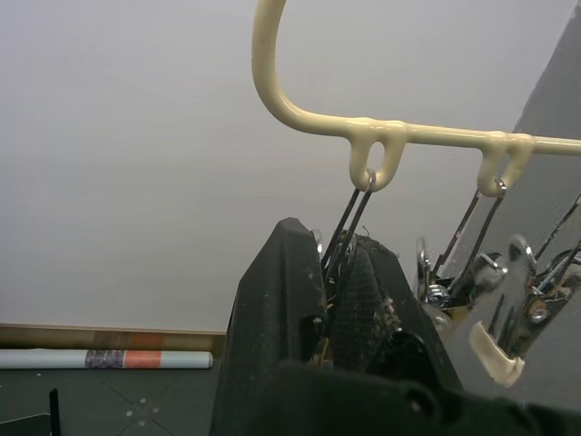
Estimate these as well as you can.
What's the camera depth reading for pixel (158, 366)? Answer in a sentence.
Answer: Pixel (158, 366) has a depth from the camera of 87.2 cm.
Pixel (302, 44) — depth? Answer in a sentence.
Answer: The depth of pixel (302, 44) is 59.3 cm.
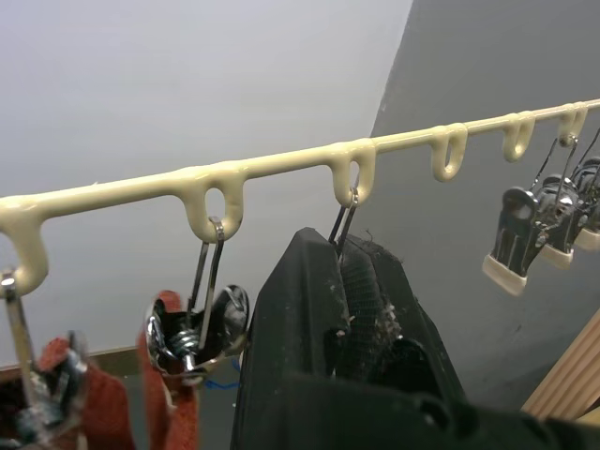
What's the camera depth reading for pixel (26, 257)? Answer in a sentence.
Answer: Pixel (26, 257) has a depth from the camera of 8.1 cm.
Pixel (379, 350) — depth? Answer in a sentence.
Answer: The depth of pixel (379, 350) is 6.4 cm.
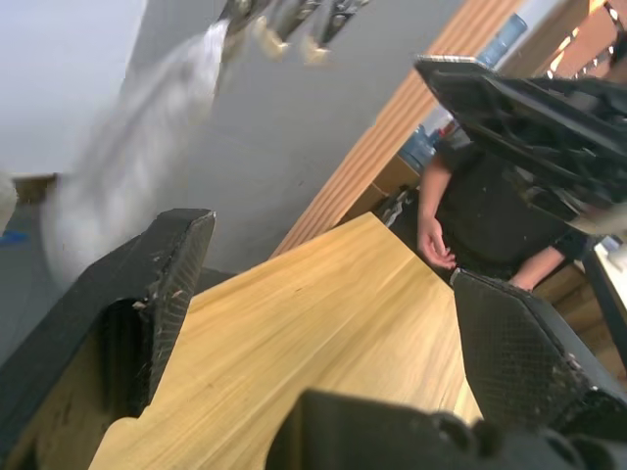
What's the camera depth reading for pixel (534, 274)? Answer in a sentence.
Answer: Pixel (534, 274) has a depth from the camera of 92.7 cm.
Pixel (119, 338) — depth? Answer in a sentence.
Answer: The depth of pixel (119, 338) is 6.3 cm.
